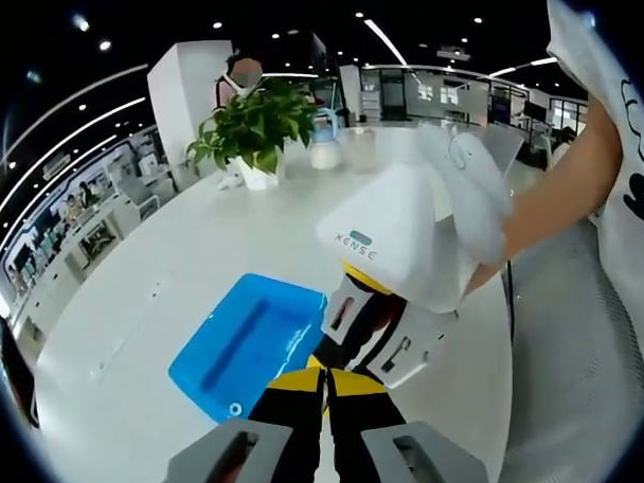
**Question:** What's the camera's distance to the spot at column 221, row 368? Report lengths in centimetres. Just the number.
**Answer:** 22.4

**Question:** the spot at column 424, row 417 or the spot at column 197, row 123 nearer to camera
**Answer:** spot at column 424, row 417

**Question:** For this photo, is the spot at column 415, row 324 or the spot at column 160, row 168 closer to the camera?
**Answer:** spot at column 415, row 324

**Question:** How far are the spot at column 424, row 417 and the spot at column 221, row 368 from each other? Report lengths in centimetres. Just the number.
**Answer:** 23.9

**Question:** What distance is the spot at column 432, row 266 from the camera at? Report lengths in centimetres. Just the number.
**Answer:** 7.2

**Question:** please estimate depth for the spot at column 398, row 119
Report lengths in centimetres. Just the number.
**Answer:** 479.9

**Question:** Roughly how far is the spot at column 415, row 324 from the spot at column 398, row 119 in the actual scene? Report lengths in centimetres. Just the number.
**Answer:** 595.0

